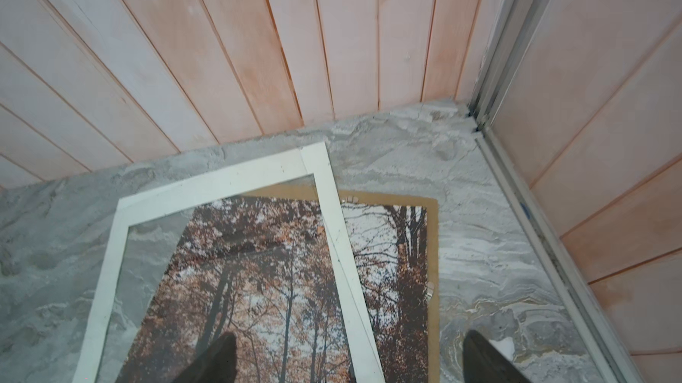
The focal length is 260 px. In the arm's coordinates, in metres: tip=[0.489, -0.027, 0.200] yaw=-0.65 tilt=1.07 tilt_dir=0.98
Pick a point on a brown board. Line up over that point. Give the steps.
Brown board: at (434, 253)
Spot straight below the gripper: (367, 369)
Offset right in the picture ~ 0.079 m
Offset up in the picture ~ 0.100 m
Picture right, in the arm's axes = (cos(yaw), sin(yaw)) = (cos(-0.65), sin(-0.65)) = (0.796, -0.605)
Picture up, in the arm's axes = (-sin(yaw), cos(yaw)) = (0.605, 0.796)
Move = offset right * picture right + offset up * picture up = 0.079 * (0.796, -0.605) + 0.100 * (0.605, 0.796) = (0.123, 0.032) m
Goal = tip + move = (0.489, -0.027) + (0.123, 0.032) = (0.612, 0.005) m
Length of the move = sqrt(0.123**2 + 0.032**2) = 0.127 m
Lined up to begin with (within 0.02 m)? 0.127 >= 0.02, so no
